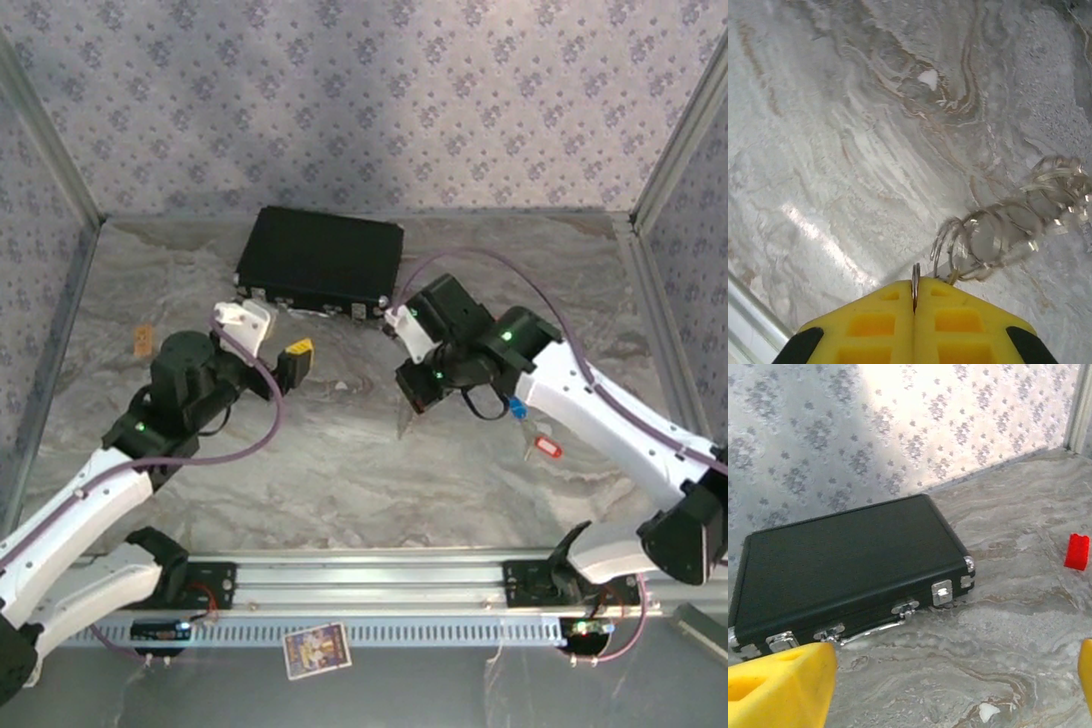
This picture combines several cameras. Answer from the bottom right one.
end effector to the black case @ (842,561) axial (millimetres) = 278
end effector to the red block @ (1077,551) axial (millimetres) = 352
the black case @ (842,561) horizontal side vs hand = left
